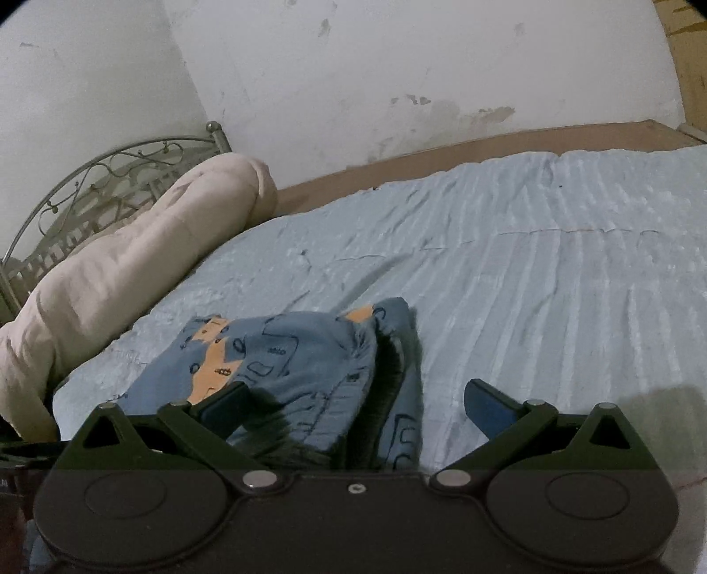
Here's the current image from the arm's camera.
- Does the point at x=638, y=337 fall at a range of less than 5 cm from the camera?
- No.
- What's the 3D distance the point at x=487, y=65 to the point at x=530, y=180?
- Roughly 97.7 cm.
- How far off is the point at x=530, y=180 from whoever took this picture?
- Roughly 31.1 cm.
